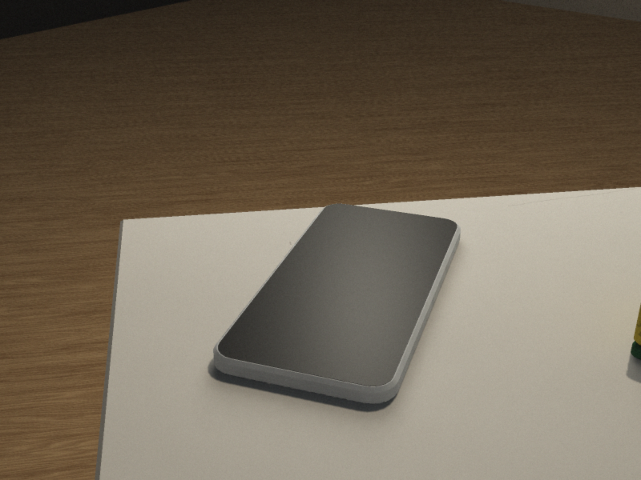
Do you think the surface at (448,86) or the surface at (445,266) is closer to the camera? The surface at (445,266).
Can you tell how far the surface at (111,278) is from the camera? No need to be exact. Approximately 1641 mm.
Depth check: which is nearer the camera, the surface at (233,188) or the phone @ (344,305)? The phone @ (344,305).
Order the surface at (307,379) and the surface at (388,194) by distance to the camera: which is closest? The surface at (307,379).
